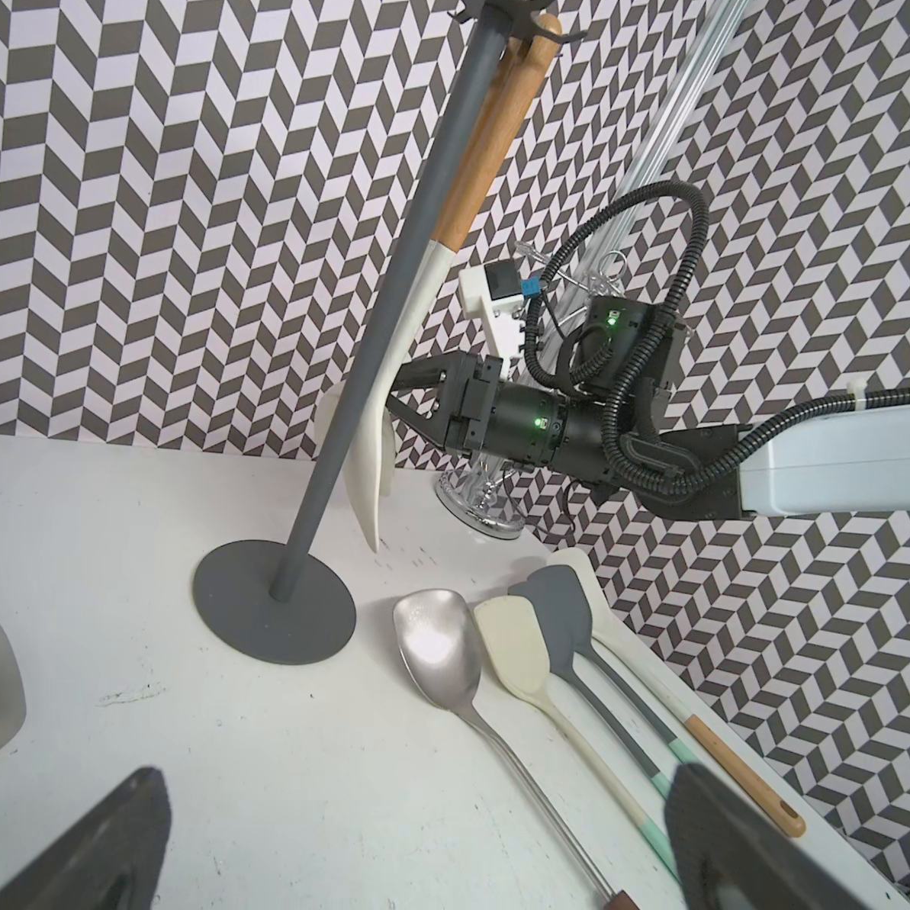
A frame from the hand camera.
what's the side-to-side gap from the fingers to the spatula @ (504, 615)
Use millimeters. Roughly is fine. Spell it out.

One hundred six millimetres right

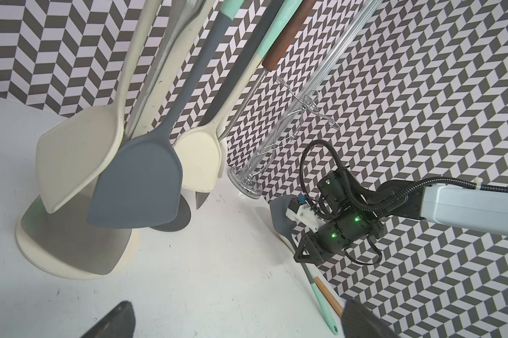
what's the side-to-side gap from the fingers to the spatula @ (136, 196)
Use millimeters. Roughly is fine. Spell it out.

Ninety-seven millimetres left

